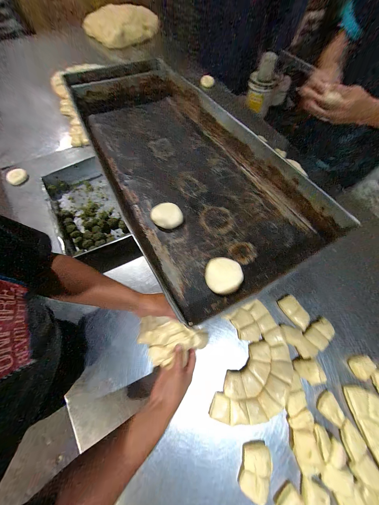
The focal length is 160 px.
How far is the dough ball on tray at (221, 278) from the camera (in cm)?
31.5
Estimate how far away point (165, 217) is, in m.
0.359
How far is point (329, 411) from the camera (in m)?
0.406
